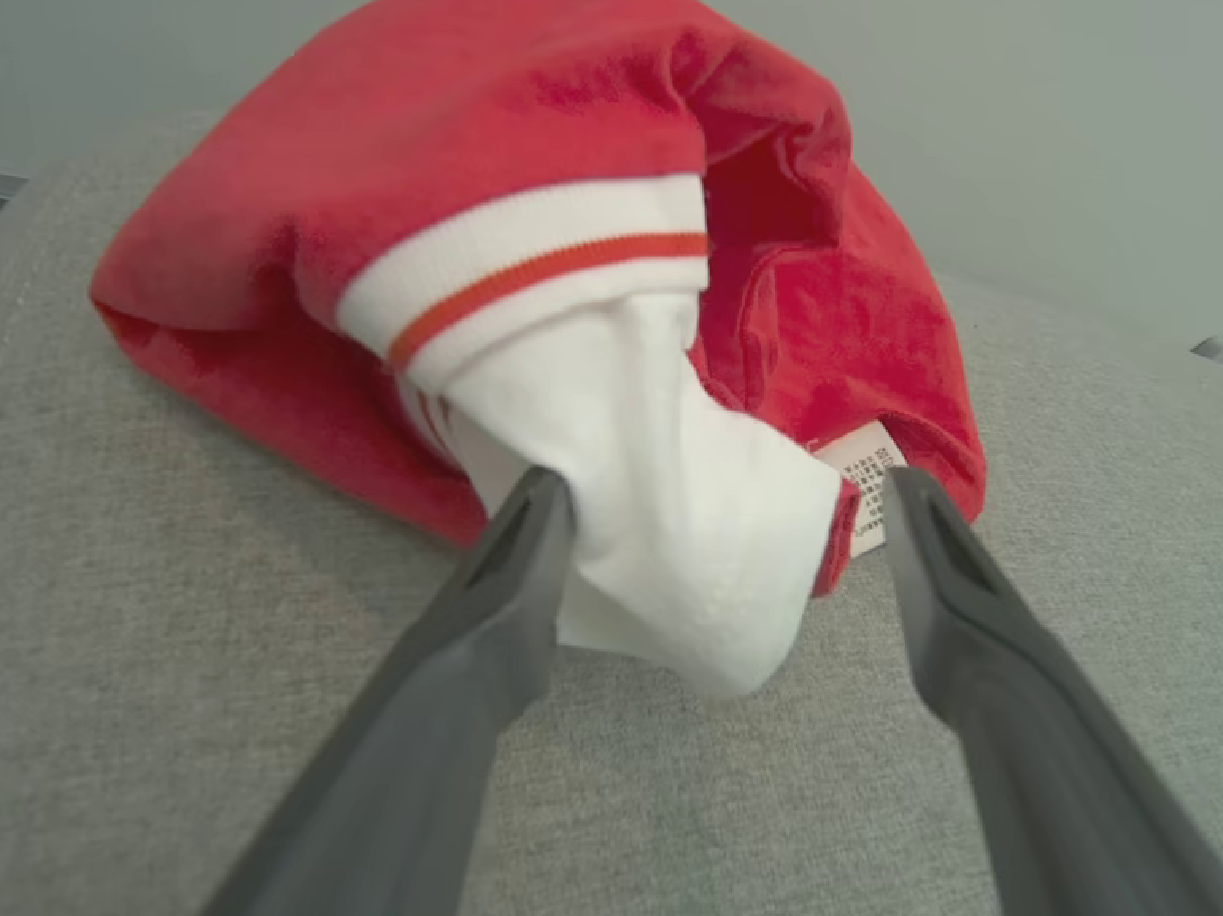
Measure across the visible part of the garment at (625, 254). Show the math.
Real size ≈ 10.7 cm
Edge pixels: (441, 532), (766, 45)
Size in pixels = √((766 - 441)² + (532 - 45)²) = 585 px
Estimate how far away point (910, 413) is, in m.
0.220
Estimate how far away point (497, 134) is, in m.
0.108
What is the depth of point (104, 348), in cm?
17.4
